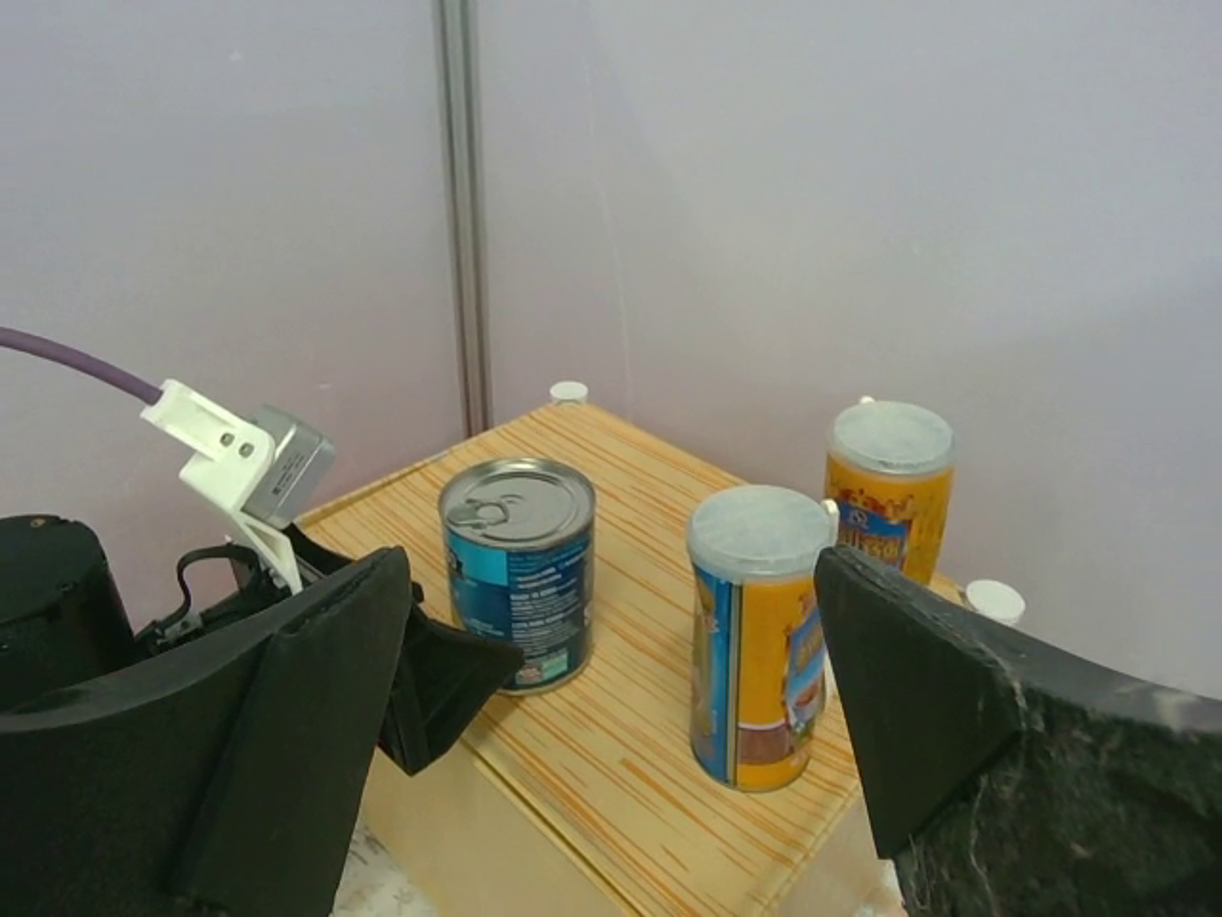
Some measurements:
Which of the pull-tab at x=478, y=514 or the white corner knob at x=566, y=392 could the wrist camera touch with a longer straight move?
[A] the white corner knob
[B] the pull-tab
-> A
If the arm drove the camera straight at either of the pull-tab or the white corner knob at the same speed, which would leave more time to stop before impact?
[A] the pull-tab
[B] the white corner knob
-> B
